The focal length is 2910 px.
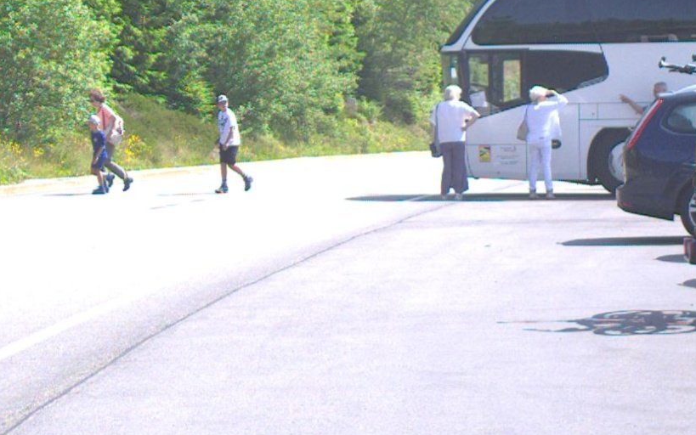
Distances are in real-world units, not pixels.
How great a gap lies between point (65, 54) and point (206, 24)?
18.1 meters

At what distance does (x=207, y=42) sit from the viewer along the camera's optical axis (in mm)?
79402

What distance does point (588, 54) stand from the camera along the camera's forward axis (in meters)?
43.0

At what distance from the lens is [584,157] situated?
4304 cm

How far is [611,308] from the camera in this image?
63.1ft

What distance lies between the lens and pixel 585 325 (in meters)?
17.7

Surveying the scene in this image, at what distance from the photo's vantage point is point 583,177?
141 ft

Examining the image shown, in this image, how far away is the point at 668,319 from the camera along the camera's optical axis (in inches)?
716

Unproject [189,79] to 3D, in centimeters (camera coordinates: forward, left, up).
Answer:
(7917, 431, 374)

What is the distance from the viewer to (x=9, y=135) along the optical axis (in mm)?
59301

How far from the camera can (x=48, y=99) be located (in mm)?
61806

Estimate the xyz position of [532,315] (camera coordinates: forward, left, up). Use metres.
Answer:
(18.51, -1.16, -0.61)

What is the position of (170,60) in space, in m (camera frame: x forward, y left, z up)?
(78.76, 4.81, 4.23)
